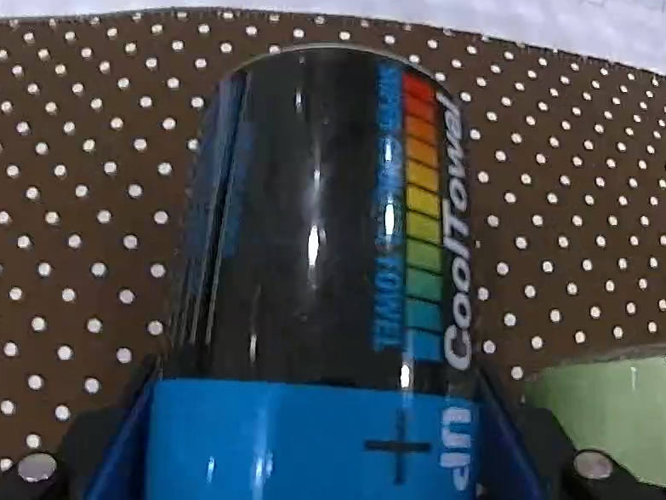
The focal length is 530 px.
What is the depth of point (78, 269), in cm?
13.7
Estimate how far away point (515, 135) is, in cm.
17.7
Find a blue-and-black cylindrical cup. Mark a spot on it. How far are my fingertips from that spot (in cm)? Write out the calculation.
Where the fingertips would meet: pixel (309, 364), depth ≈ 13.1 cm
Blue-and-black cylindrical cup: pixel (314, 475), depth ≈ 6.9 cm
Forward = object depth - fingertip depth = 6.9 - 13.1 = -6.2 cm
Right of the fingertips ≈ 0.1 cm
Down from the fingertips ≈ 0.1 cm
Total distance = √(forward² + right² + down²) = √((-6.2)² + 0.1² + 0.1²) = 6.2 cm
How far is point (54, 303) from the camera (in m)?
0.132
